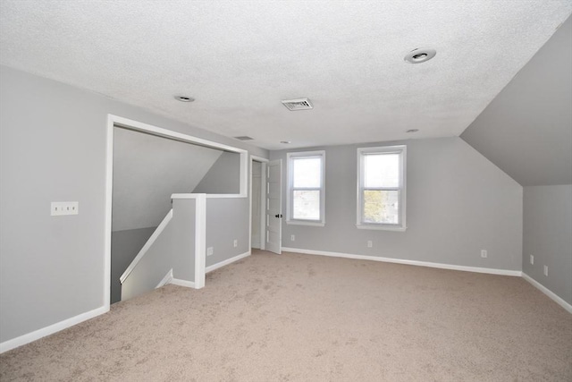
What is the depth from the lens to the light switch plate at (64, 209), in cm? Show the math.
Edges: (50, 209), (78, 208)
True size parallel to the image plane: about 27.6 cm
Size in pixels = sqrt((78 - 50)^2 + (209 - 208)^2) = 28 px
Focal length: about 270 px
Distance = focal length * true size / size in pixels = 270 * 27.6 / 28 = 266.1 cm
